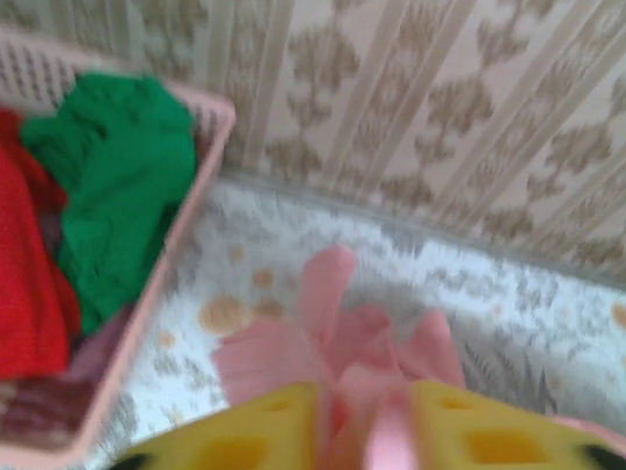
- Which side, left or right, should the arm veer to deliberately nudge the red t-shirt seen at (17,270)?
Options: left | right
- left
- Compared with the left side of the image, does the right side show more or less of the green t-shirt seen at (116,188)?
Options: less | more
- less
